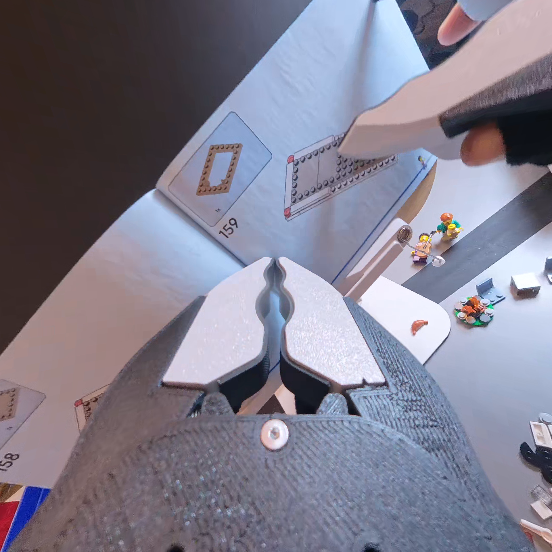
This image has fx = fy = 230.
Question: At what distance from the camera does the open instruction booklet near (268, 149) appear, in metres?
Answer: 0.13 meters

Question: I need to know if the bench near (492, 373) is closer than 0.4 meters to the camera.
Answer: Yes

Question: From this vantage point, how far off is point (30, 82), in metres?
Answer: 0.10 meters

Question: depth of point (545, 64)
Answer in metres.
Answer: 0.07 meters

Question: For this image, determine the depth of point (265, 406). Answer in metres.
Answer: 0.33 meters

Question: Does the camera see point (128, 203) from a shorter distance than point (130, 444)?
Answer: No

